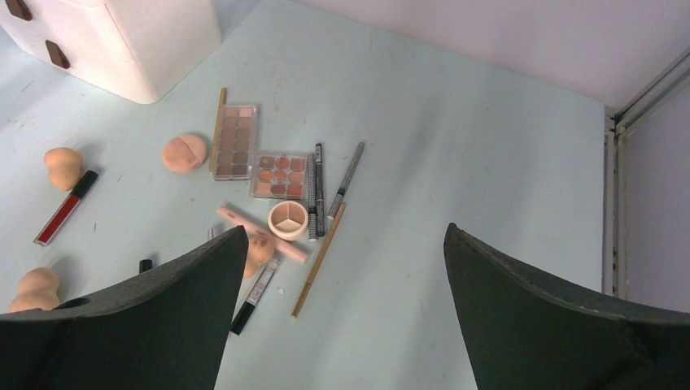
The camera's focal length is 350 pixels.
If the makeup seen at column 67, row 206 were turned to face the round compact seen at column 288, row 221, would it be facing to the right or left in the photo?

Right.

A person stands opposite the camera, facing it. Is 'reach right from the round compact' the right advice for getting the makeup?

Yes.

